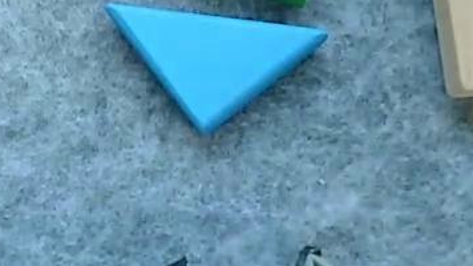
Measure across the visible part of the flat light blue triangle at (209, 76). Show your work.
Physical size ~ 2.4 cm
Opposite edges: (202, 132), (217, 16)
Size in the image = sqrt((217 - 202)**2 + (132 - 16)**2) = 117 px
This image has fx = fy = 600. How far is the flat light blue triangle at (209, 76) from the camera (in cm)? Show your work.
Depth = focal length * physical size / size in the image = 600 * 2.4 / 117 = 12.3 cm
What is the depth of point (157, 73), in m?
0.122
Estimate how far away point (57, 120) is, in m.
0.129
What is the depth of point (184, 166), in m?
0.128
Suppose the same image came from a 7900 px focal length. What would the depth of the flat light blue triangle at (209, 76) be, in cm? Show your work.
Depth = focal length * physical size / size in the image = 7900 * 2.4 / 117 = 162.1 cm
